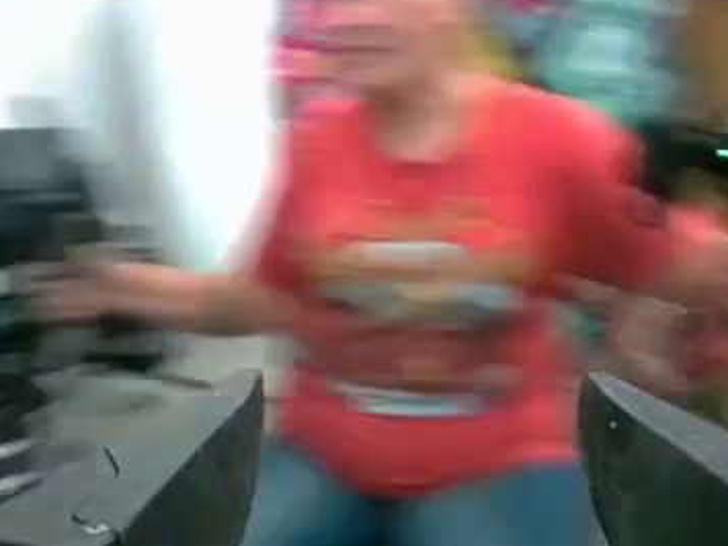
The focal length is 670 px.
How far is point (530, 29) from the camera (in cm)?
158.8
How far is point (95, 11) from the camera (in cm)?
296.3
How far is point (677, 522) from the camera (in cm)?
8.1
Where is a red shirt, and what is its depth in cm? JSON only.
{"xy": [421, 253], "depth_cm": 76.0}
